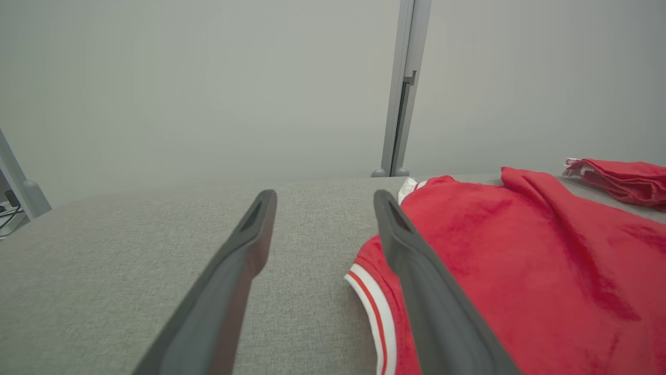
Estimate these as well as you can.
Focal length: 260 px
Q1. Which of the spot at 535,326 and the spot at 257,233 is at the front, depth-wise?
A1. the spot at 257,233

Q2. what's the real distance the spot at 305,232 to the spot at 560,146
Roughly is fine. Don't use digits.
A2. eighty-five centimetres

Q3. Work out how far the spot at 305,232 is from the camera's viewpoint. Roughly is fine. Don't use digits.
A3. twenty-eight centimetres

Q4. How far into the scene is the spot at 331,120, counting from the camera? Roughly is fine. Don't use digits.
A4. sixty-four centimetres

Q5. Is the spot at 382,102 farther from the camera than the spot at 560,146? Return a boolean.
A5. false

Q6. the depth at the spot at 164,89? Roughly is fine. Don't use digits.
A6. fifty-six centimetres

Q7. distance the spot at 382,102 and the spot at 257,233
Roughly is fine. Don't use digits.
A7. sixty-one centimetres

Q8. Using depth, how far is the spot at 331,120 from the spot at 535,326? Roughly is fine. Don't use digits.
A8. fifty-five centimetres

